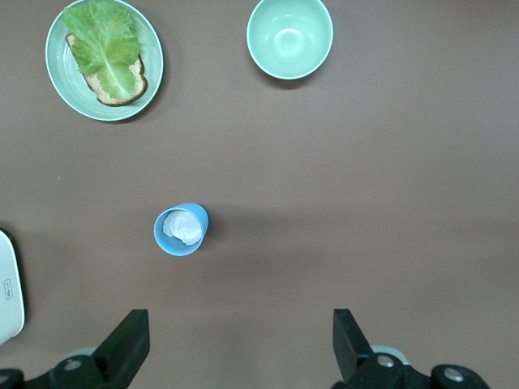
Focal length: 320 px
the blue cup near [172, 245] width across:
3.3 inches
depth of the plate near [69, 83]:
21.5 inches
